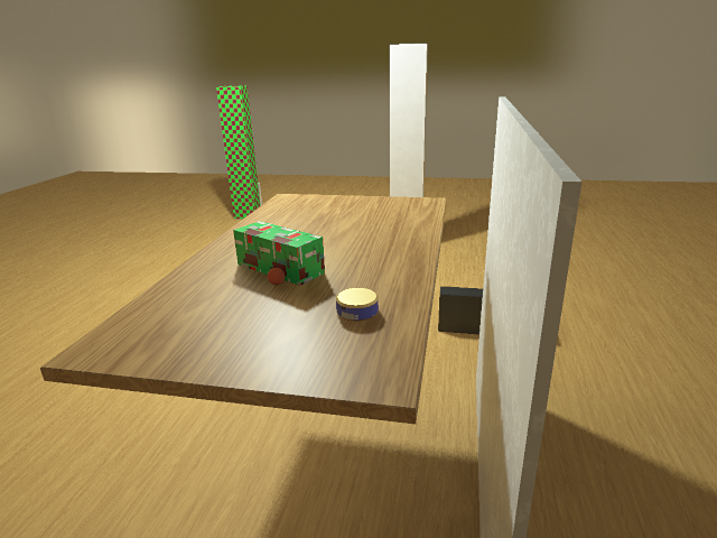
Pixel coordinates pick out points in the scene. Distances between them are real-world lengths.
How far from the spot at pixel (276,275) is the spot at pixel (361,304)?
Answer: 248mm
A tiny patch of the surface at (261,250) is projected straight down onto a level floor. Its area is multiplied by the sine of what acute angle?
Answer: 0 degrees
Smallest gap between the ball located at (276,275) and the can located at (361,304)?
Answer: 171mm
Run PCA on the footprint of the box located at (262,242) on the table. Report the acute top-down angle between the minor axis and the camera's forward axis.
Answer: 38 degrees
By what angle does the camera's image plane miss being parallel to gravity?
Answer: 23 degrees
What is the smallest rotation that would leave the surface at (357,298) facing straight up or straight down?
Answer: 0 degrees
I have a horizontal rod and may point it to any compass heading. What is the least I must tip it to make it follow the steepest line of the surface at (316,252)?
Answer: 90 degrees
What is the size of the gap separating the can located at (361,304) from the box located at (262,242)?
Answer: 141mm
